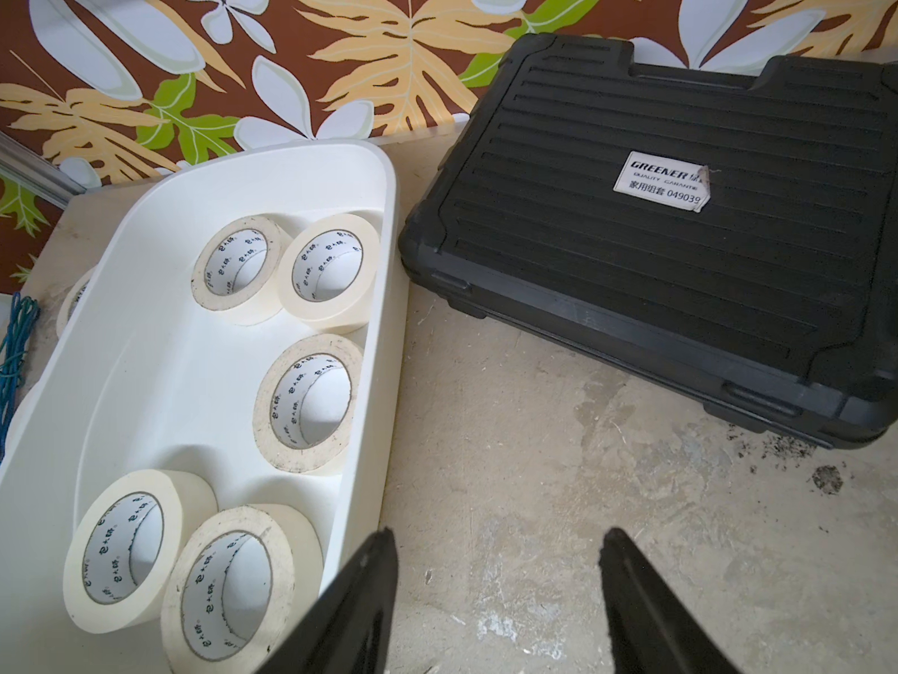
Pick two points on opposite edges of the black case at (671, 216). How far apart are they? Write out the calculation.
Actual span ≈ 25.6 cm
Opposite edges: (645, 377), (695, 71)
Span in the image = sqrt((695 - 645)^2 + (377 - 71)^2) = 310 px
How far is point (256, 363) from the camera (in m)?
0.410
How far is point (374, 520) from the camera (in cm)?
29.5
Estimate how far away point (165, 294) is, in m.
0.435
